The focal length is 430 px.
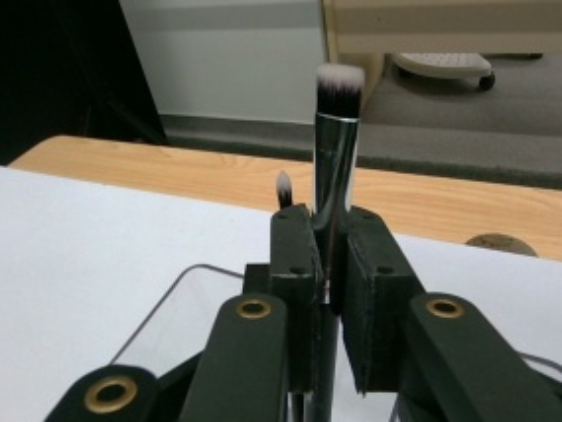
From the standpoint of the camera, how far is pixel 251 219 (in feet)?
1.108

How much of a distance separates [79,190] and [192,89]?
51.23 inches

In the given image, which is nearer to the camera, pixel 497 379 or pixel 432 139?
pixel 497 379

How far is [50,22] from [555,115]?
1.665 meters

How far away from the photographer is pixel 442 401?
0.058 m

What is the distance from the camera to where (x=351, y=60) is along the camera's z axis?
4.858ft

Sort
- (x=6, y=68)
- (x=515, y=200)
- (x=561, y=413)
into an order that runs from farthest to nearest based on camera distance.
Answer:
(x=6, y=68) → (x=515, y=200) → (x=561, y=413)

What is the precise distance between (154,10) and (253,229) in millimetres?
1406

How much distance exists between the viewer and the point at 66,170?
48.6 centimetres

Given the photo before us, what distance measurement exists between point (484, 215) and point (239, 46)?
4.189ft

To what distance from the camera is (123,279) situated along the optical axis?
0.310 m

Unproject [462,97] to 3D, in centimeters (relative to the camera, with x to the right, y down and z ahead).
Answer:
(69.4, -43.3, 163.1)

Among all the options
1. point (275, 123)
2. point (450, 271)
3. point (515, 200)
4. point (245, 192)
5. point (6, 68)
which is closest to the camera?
point (450, 271)

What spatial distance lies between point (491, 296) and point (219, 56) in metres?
1.416

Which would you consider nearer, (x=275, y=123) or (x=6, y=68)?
(x=6, y=68)

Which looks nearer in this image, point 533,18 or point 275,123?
point 533,18

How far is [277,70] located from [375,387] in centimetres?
145.0

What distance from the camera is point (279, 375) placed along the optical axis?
56 mm

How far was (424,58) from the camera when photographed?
1.704m

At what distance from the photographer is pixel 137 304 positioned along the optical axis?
28.9cm

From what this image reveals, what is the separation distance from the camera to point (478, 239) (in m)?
0.306

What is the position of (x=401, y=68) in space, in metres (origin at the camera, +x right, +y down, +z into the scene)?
(0.536, -0.637, 1.905)

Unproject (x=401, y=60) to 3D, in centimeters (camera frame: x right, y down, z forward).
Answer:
(49.7, -62.3, 176.7)
